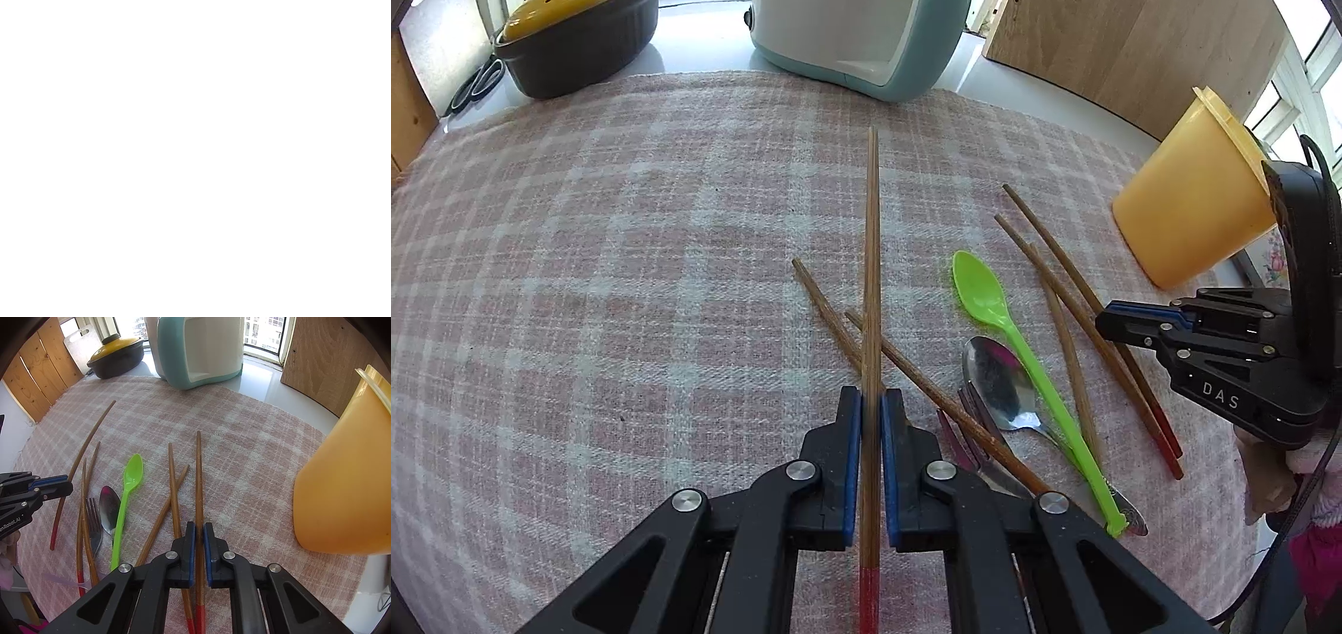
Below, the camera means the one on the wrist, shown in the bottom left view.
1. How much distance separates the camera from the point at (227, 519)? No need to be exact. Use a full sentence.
The distance from the camera to the point at (227, 519) is 13 centimetres.
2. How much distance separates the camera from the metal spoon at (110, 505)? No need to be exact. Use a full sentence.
The distance from the camera to the metal spoon at (110, 505) is 13 centimetres.
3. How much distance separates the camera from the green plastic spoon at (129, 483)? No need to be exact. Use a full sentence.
The distance from the camera to the green plastic spoon at (129, 483) is 15 centimetres.
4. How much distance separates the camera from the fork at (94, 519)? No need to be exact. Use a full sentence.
The distance from the camera to the fork at (94, 519) is 13 centimetres.
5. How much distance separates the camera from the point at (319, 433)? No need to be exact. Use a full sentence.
The distance from the camera to the point at (319, 433) is 16 centimetres.
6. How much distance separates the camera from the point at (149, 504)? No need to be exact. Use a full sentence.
The distance from the camera to the point at (149, 504) is 14 centimetres.
